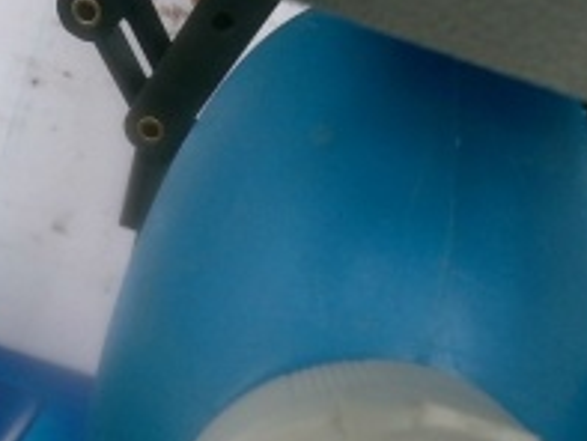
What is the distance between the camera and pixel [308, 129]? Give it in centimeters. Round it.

8 cm.

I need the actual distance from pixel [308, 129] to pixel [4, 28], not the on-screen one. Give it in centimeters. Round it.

29 cm.

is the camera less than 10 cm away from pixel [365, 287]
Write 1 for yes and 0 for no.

1

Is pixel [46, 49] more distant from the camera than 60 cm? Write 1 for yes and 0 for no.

0

